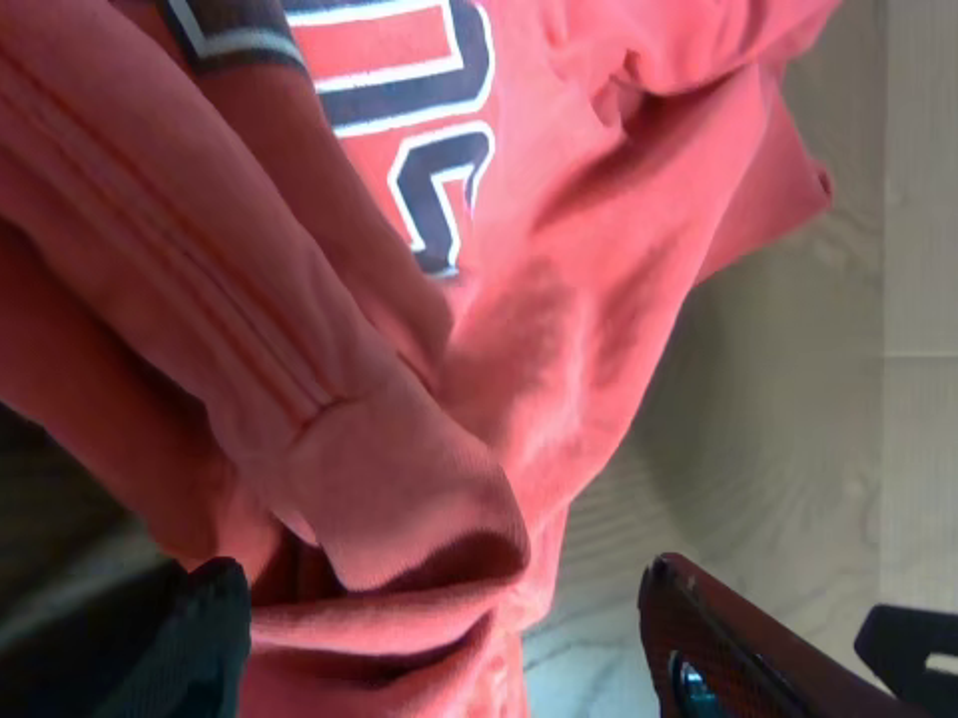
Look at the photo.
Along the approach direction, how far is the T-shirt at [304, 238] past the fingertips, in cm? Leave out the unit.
1.1

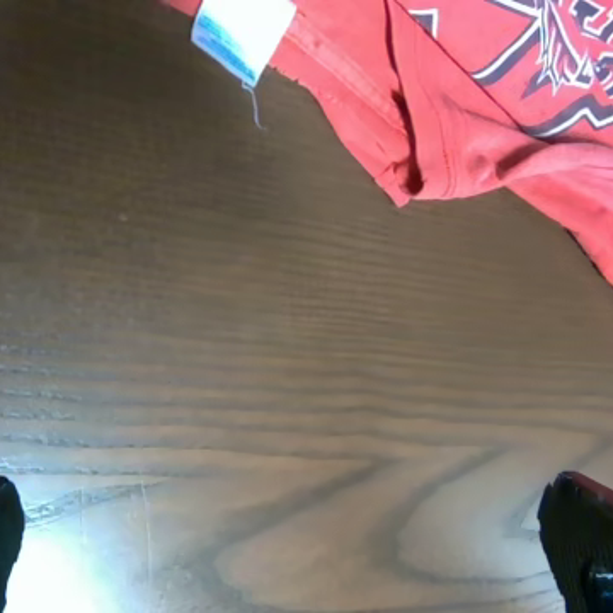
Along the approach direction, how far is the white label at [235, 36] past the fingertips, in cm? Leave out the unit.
17.0

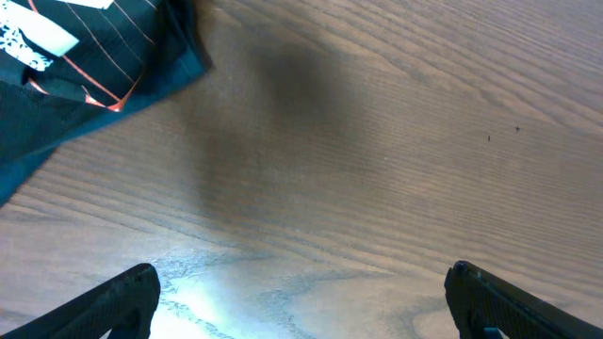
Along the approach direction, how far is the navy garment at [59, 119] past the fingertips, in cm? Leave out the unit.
8.9

